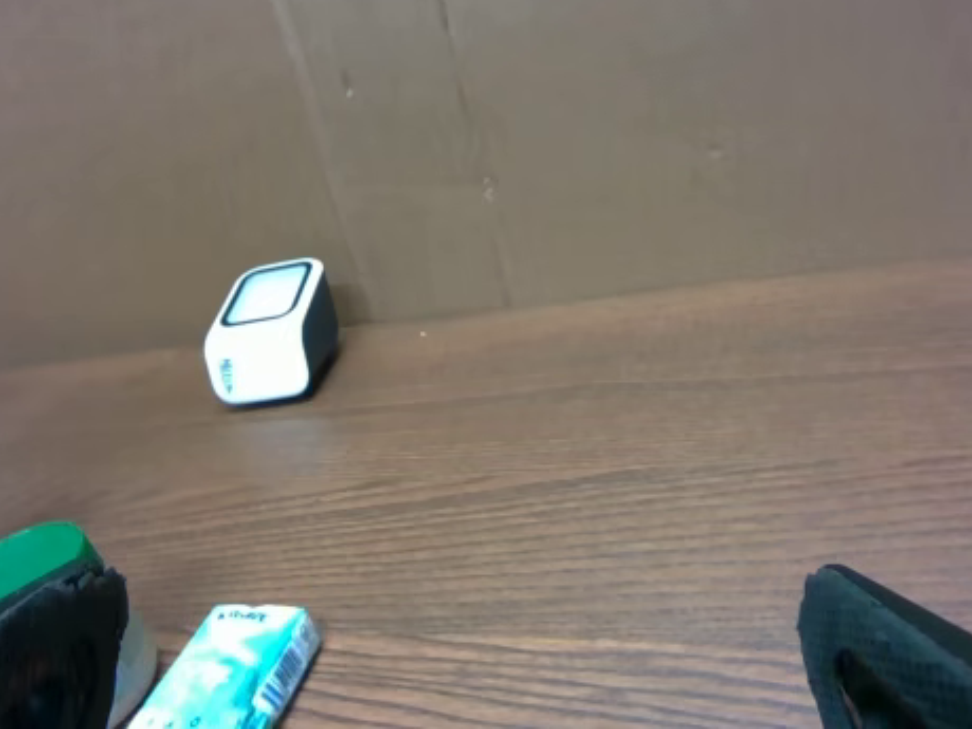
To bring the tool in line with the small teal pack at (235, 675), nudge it left.
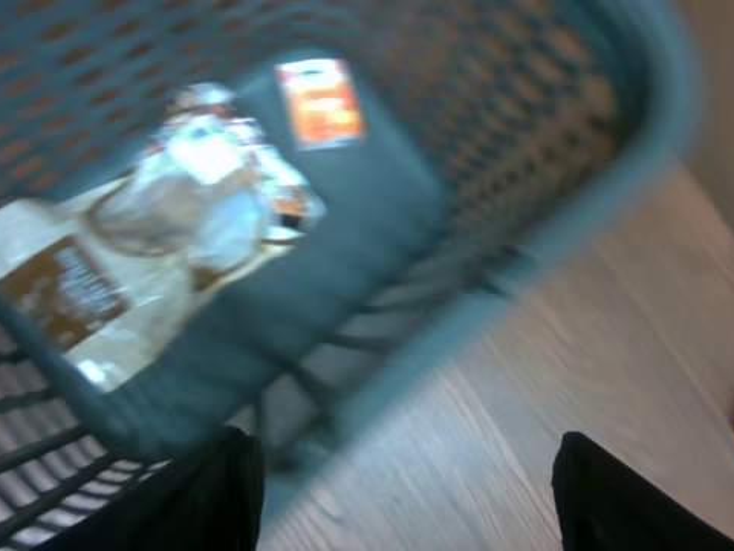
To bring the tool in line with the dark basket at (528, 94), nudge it right.
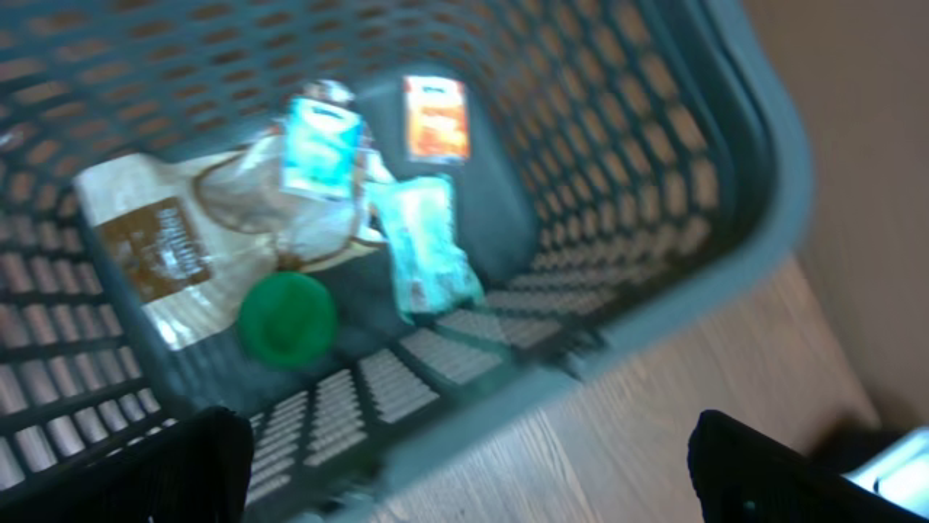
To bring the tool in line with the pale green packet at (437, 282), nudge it left.
